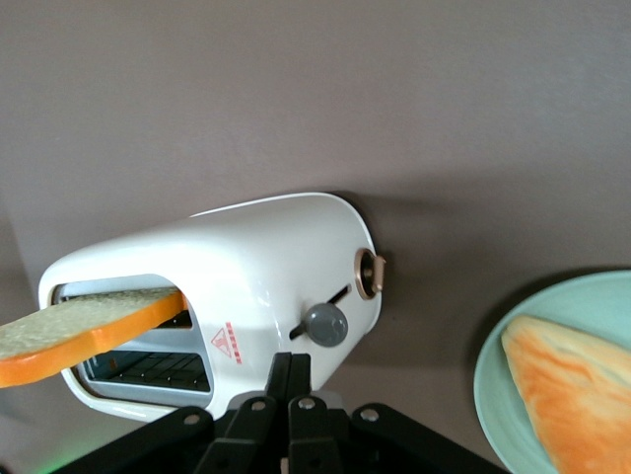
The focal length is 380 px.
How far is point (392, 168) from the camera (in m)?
0.302
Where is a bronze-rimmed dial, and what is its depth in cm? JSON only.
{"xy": [370, 274], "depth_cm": 28.4}
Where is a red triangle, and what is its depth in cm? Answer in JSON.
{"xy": [227, 344], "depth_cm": 20.2}
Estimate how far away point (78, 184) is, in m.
0.495
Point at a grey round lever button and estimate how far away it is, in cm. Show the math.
Location: (325, 324)
Edge pixels: (309, 308), (342, 341)
Apparent span = √((342 − 309)² + (341 − 308)²) = 47 px
True span ≈ 2.4 cm
Depth = focal length × true span / apparent span = 380 × 2.4 / 47 = 19.4 cm
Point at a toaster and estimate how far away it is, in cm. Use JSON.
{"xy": [266, 257], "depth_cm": 20.3}
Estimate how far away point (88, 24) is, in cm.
42.6
